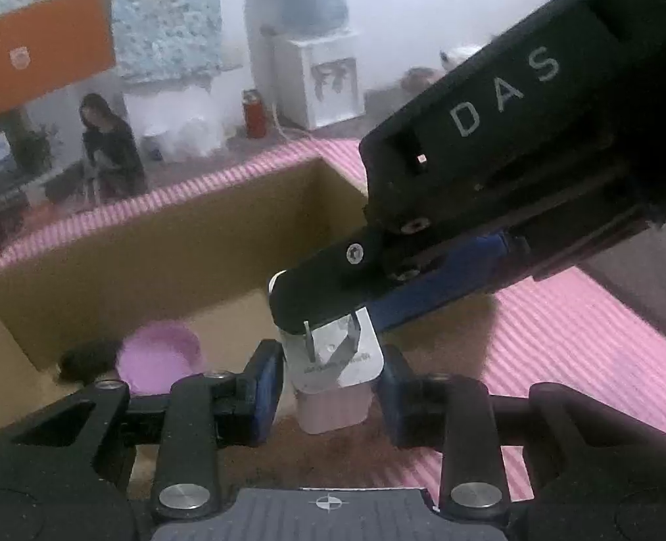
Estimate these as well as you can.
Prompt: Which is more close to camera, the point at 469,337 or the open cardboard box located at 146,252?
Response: The point at 469,337 is closer to the camera.

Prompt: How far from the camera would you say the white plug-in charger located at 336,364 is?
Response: Roughly 5.2 in from the viewpoint.

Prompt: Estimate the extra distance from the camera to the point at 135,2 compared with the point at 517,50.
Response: The point at 135,2 sits 55.2 in further back.

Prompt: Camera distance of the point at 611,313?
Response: It's about 14.5 in away.

